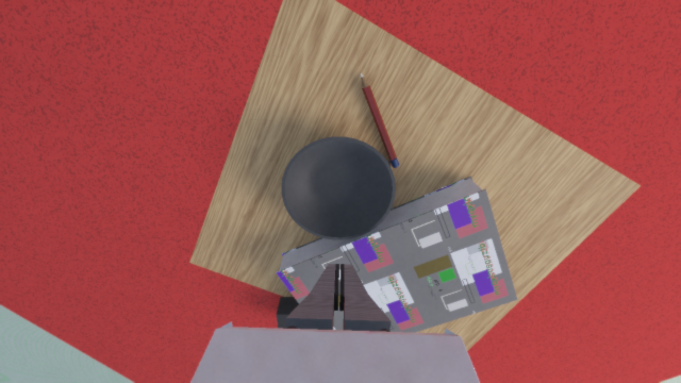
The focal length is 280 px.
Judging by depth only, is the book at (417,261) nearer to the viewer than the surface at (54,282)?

yes

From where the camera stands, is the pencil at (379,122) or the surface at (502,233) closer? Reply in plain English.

Of the pencil at (379,122) and the surface at (502,233), the camera is closer to the pencil at (379,122).

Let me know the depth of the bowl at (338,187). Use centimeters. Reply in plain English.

In camera coordinates, the bowl at (338,187) has a depth of 29.6 centimeters.

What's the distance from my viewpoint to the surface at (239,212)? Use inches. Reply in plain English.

Along the camera's viewing axis, the surface at (239,212) is 12.3 inches out.

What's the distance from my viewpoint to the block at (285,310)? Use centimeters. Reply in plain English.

Along the camera's viewing axis, the block at (285,310) is 34.7 centimeters out.

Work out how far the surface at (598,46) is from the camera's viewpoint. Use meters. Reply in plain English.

The surface at (598,46) lies at roughly 0.245 meters from the camera.

